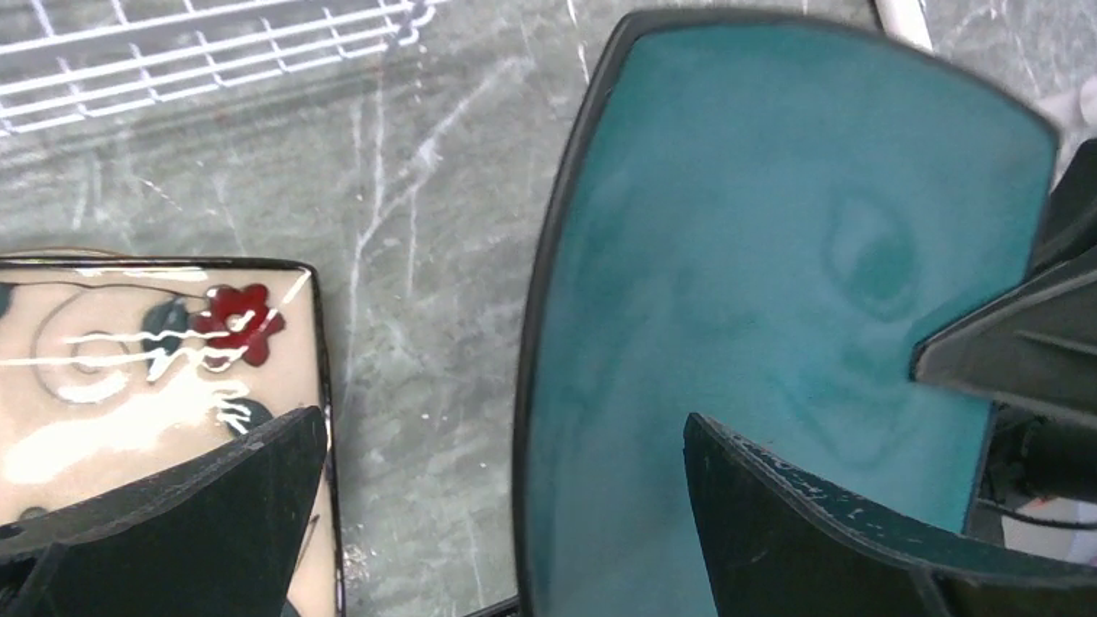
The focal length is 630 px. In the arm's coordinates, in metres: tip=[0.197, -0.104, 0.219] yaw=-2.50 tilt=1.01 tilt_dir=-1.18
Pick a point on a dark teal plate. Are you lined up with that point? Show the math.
Dark teal plate: pixel (803, 181)
Spot straight below the gripper: (502, 424)
Gap right in the picture ≈ 0.076 m
Gap up in the picture ≈ 0.064 m
Picture right, in the arm's axes = (cos(yaw), sin(yaw)) = (cos(-2.50), sin(-2.50)) = (-0.801, -0.598)
Picture up, in the arm's axes = (-sin(yaw), cos(yaw)) = (0.598, -0.801)
Move = gap right × picture right + gap up × picture up = 0.076 × (-0.801, -0.598) + 0.064 × (0.598, -0.801) = (-0.023, -0.097) m
Target = tip + move = (0.197, -0.104) + (-0.023, -0.097) = (0.174, -0.201) m
Length of the move = √((-0.023)² + (-0.097)²) = 0.100 m
Lined up (within 0.02 m)? 0.100 ≥ 0.02, so no
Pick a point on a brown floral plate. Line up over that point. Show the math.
Brown floral plate: pixel (106, 362)
Spot straight below the gripper: (502, 424)
Gap right in the picture ≈ -0.124 m
Gap up in the picture ≈ 0.020 m
Picture right, in the arm's axes = (cos(yaw), sin(yaw)) = (cos(-2.50), sin(-2.50)) = (-0.801, -0.598)
Picture up, in the arm's axes = (-sin(yaw), cos(yaw)) = (0.598, -0.801)
Move = gap right × picture right + gap up × picture up = -0.124 × (-0.801, -0.598) + 0.020 × (0.598, -0.801) = (0.111, 0.058) m
Target = tip + move = (0.197, -0.104) + (0.111, 0.058) = (0.308, -0.046) m
Length of the move = √(0.111² + 0.058²) = 0.125 m
Lined up already (within 0.02 m)? 0.125 ≥ 0.02, so no
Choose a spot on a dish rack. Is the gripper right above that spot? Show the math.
Dish rack: pixel (29, 64)
Spot straight below the gripper: (502, 424)
Gap right in the picture ≈ -0.167 m
Gap up in the picture ≈ 0.158 m
Picture right, in the arm's axes = (cos(yaw), sin(yaw)) = (cos(-2.50), sin(-2.50)) = (-0.801, -0.598)
Picture up, in the arm's axes = (-sin(yaw), cos(yaw)) = (0.598, -0.801)
Move = gap right × picture right + gap up × picture up = -0.167 × (-0.801, -0.598) + 0.158 × (0.598, -0.801) = (0.228, -0.027) m
Target = tip + move = (0.197, -0.104) + (0.228, -0.027) = (0.425, -0.131) m
Length of the move = √(0.228² + (-0.027)²) = 0.230 m
Lined up (within 0.02 m)? 0.230 ≥ 0.02, so no
